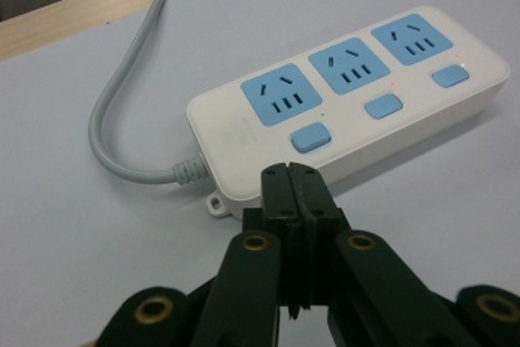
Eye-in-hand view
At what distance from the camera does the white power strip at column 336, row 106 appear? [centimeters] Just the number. 16.6
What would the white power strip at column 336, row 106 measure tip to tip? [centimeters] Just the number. 16.6
